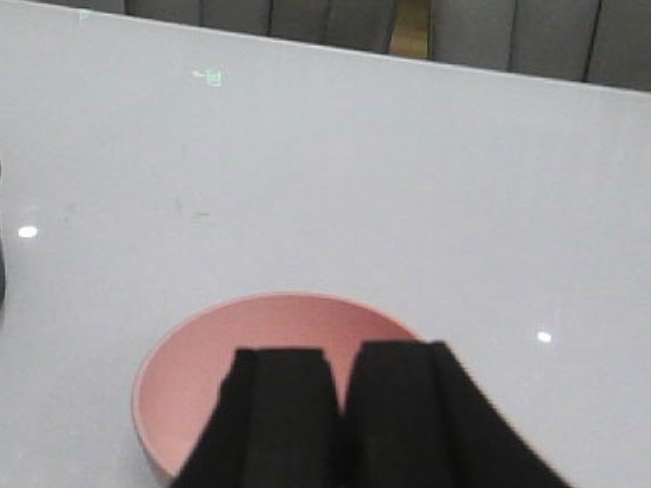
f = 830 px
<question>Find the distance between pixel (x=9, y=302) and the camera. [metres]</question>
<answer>About 0.502 m</answer>
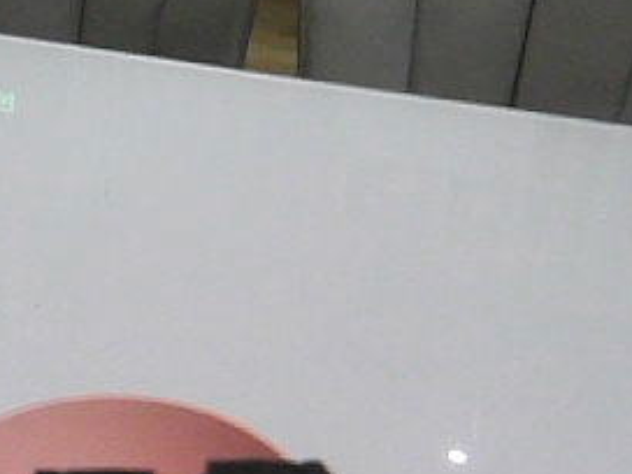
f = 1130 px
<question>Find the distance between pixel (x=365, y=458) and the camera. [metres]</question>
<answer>About 0.495 m</answer>
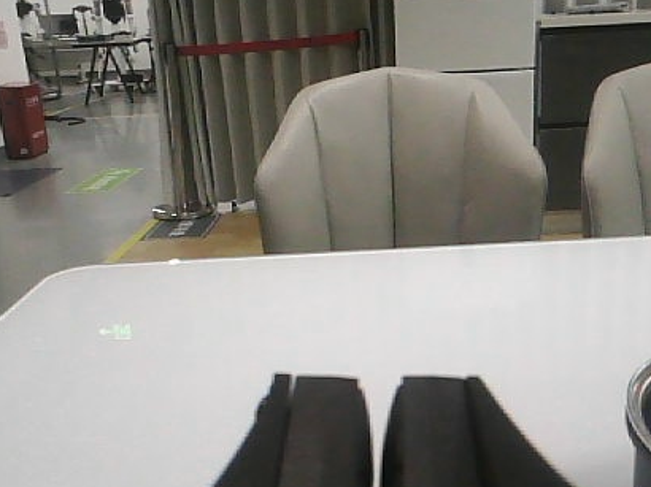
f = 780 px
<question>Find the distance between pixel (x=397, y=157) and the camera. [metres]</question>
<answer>About 1.276 m</answer>
